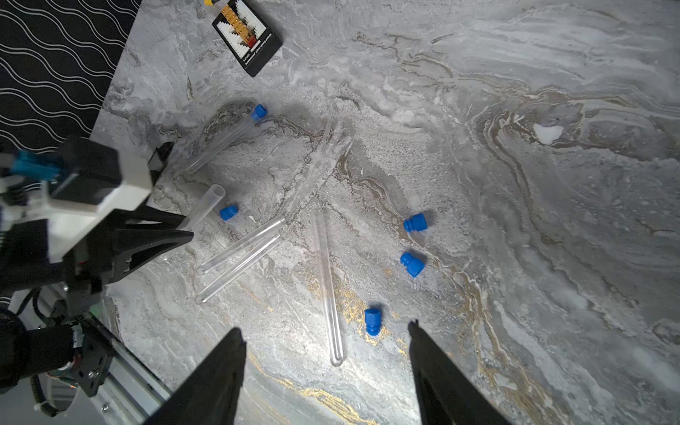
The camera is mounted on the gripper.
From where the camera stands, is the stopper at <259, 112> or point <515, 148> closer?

point <515, 148>

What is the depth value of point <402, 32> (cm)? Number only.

29.4

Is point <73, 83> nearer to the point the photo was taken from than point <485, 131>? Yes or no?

No

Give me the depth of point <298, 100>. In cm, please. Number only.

33.4

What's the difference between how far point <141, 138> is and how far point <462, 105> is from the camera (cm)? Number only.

20.8

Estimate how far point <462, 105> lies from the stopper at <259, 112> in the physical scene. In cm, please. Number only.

26.2

